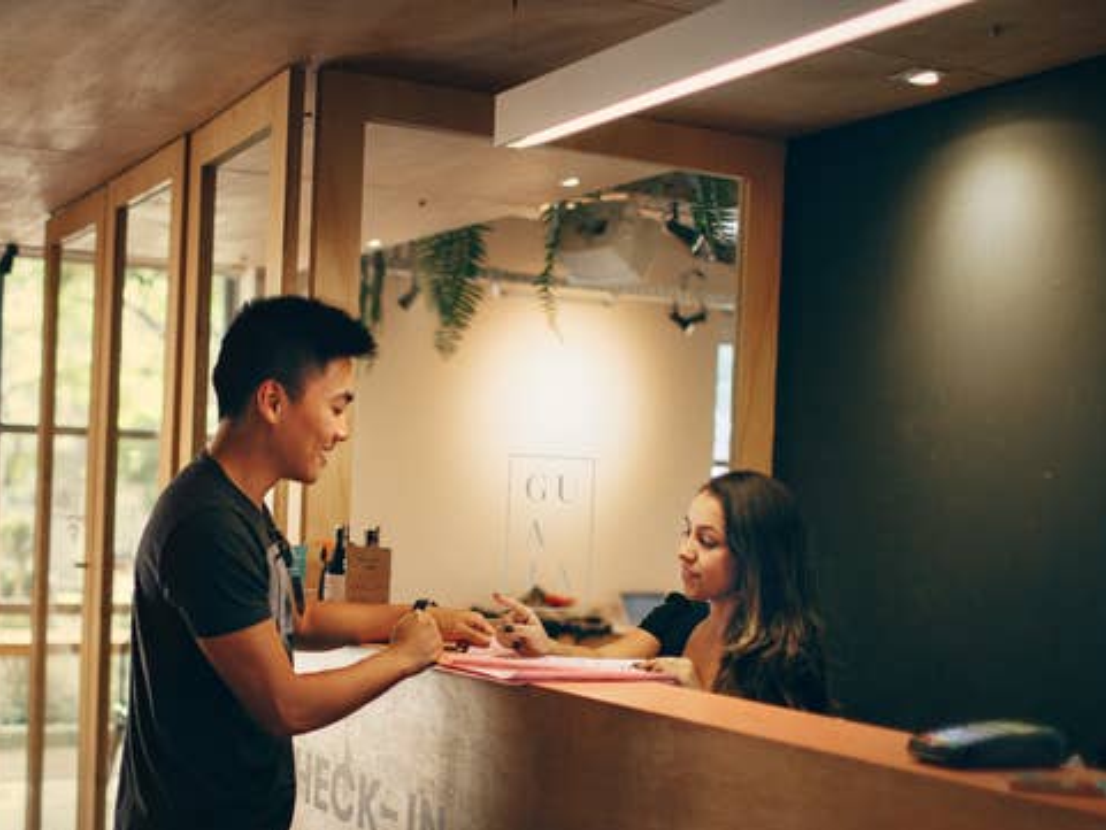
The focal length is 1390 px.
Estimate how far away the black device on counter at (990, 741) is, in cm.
166.0
